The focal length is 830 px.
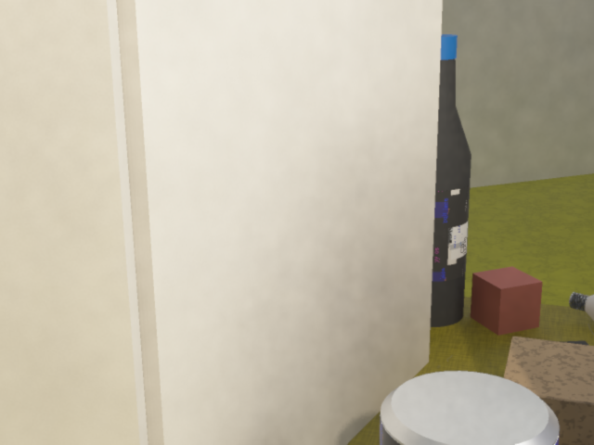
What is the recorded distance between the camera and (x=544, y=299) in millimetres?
2833

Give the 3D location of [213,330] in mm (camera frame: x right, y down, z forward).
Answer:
(-37, 48, 372)

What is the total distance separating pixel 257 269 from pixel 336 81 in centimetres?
11.2

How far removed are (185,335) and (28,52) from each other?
13.3cm

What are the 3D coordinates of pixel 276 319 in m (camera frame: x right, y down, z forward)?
(-0.010, 0.049, 0.418)

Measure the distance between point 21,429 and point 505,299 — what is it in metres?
0.423

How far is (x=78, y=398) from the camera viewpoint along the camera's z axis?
335 mm

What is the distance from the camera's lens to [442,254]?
663mm

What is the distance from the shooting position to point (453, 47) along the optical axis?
63.5 centimetres

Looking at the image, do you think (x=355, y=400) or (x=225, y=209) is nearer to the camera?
(x=225, y=209)

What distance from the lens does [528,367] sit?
0.490m

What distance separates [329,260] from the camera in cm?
46.0

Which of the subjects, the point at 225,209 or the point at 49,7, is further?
the point at 225,209

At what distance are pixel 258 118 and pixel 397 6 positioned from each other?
6.13 inches

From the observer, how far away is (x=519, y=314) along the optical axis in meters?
0.668

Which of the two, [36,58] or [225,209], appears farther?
[225,209]

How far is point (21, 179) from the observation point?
309 millimetres

